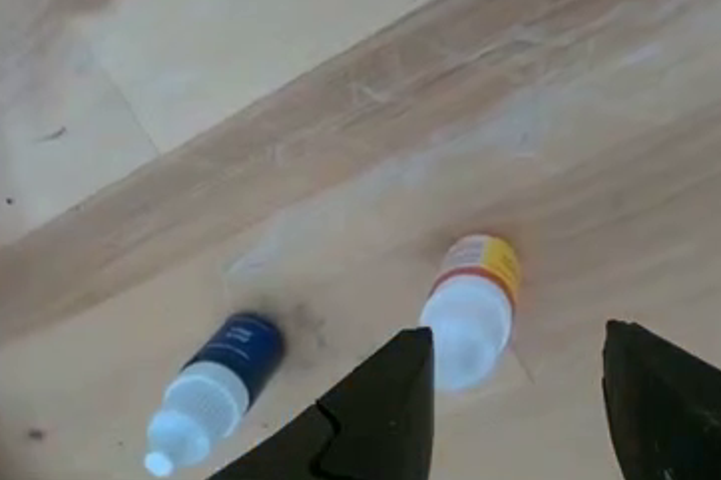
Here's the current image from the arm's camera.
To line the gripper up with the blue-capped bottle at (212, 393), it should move 6 centimeters left and 3 centimeters down.
